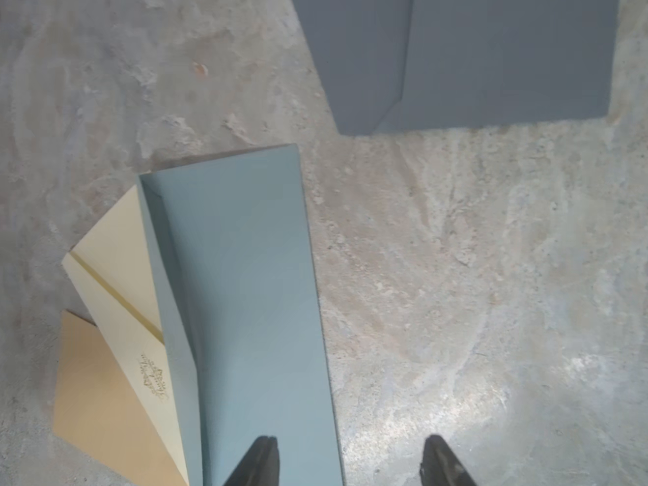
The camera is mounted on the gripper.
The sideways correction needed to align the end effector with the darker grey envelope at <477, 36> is 2.5 inches to the right.
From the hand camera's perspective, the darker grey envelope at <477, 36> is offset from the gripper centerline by 4.2 inches up.
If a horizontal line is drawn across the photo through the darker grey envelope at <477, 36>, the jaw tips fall below it.
